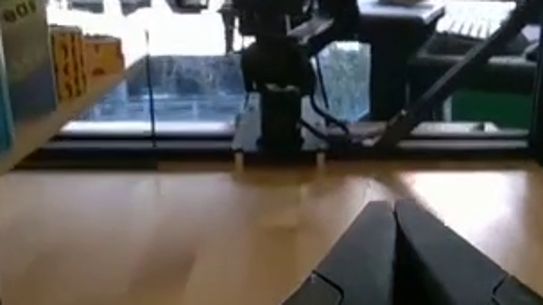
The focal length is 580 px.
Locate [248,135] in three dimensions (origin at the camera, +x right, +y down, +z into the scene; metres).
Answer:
(-0.030, -0.024, 0.807)

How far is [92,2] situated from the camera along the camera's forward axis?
313.5 cm

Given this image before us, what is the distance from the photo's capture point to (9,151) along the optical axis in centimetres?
38.2

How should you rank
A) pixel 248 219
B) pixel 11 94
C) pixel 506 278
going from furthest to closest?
pixel 248 219 > pixel 11 94 > pixel 506 278

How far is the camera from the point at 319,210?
63.2 centimetres

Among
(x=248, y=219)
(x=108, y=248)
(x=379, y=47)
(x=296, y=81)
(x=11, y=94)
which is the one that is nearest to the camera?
(x=11, y=94)

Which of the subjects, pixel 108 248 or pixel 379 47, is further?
pixel 379 47

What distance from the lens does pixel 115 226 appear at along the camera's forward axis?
610 millimetres

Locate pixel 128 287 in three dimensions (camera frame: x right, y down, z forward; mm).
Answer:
(-117, 112, 503)

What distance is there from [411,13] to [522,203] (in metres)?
0.625

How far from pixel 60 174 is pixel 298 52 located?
1.090ft

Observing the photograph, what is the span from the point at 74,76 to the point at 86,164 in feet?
0.945

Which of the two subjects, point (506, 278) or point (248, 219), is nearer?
point (506, 278)

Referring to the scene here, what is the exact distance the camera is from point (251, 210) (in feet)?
2.093

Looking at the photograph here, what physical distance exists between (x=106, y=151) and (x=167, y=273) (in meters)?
0.315

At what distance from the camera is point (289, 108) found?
77.1cm

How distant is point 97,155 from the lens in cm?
79.0

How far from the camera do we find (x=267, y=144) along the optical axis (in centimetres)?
77.9

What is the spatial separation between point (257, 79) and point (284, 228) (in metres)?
0.235

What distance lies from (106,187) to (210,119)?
8.74 inches

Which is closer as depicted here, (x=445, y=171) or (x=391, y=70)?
(x=445, y=171)

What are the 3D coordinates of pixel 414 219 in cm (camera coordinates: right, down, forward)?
(2.4, 1.1, 9.4)

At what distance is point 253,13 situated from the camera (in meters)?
0.582
